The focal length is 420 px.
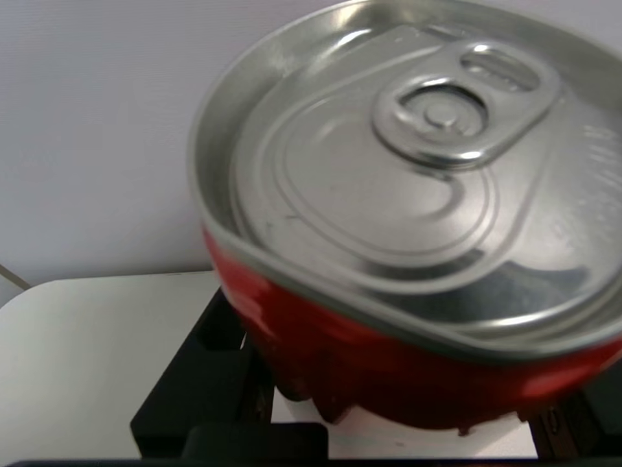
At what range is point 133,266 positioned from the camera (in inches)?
8.69

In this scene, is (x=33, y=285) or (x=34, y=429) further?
(x=33, y=285)

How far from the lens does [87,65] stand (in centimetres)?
13.2

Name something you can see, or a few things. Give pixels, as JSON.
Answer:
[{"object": "can", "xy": [442, 194]}]

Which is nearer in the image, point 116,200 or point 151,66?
point 151,66

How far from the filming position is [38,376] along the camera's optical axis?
198 mm

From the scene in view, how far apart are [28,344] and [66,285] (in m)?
0.03

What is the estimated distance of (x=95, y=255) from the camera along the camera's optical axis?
213 millimetres

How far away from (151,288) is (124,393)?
2.03 inches

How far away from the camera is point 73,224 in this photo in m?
0.19

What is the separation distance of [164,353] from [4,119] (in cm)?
11.1

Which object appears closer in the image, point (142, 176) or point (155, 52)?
point (155, 52)

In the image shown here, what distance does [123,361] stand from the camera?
0.20 metres

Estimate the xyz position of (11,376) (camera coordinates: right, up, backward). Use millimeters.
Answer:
(-134, -64, -199)

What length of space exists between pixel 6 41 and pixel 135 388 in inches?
5.42

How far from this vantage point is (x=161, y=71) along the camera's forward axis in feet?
0.43

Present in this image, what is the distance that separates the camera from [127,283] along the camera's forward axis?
22.2 centimetres

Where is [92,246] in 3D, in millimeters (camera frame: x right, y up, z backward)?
(-103, -6, -207)
